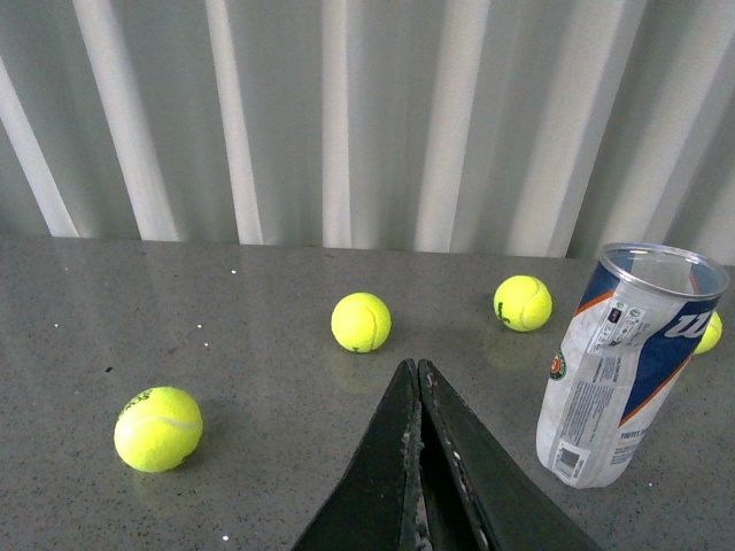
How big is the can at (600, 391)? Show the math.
Actual size: about 20.4 cm
Edges: (558, 475), (674, 248)
Size in pixels = sqrt((674 - 558)^2 + (475 - 248)^2) = 255 px
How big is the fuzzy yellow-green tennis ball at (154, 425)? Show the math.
Actual size: about 6.3 cm
Edges: (130, 401), (185, 456)
Size in pixels = sqrt((185 - 130)^2 + (456 - 401)^2) = 78 px
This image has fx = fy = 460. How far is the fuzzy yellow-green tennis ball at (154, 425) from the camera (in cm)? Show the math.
Distance from the camera = focal length * actual size / size in pixels = 460 * 6.3 / 78 = 37.2 cm
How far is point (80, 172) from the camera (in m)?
0.689
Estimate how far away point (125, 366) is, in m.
0.484
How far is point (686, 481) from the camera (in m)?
0.402
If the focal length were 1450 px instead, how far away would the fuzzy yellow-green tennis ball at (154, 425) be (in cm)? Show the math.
Distance from the camera = focal length * actual size / size in pixels = 1450 * 6.3 / 78 = 117.1 cm
